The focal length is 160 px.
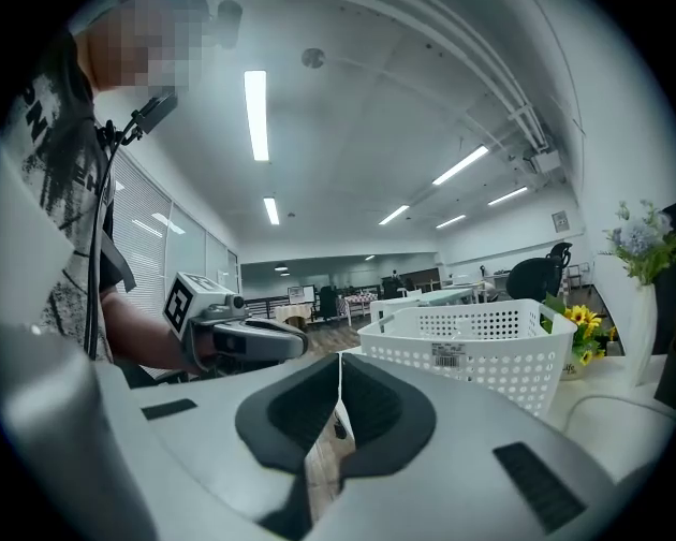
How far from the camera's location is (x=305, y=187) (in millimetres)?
3906

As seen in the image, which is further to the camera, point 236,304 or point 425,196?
point 425,196

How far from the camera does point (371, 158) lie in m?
3.11

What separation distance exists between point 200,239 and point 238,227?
8.378ft

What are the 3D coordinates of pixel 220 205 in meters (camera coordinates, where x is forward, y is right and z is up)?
(3.520, -3.027, 1.686)

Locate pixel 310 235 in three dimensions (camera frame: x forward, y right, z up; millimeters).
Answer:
(5301, -910, 1161)

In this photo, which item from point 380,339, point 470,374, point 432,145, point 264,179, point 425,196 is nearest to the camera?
point 470,374

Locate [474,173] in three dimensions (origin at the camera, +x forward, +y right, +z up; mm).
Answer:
(3153, 3593, 2589)

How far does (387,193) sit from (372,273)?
2.93 metres

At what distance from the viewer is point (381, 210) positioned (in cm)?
553.1

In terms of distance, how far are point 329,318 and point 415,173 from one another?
186.80 inches

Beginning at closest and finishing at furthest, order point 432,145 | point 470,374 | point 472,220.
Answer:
point 470,374 < point 432,145 < point 472,220

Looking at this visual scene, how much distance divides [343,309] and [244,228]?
4053 mm

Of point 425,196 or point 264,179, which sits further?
point 425,196

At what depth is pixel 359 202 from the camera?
4.87 meters

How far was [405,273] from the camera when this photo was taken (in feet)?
20.79

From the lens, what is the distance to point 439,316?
0.41 metres

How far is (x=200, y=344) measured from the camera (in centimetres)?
14.4

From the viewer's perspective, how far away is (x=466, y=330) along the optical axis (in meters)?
0.35

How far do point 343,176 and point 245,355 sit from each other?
167.61 inches

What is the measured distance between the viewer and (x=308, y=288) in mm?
4171

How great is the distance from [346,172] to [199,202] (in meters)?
3.20

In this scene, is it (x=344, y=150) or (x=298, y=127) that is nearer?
(x=298, y=127)
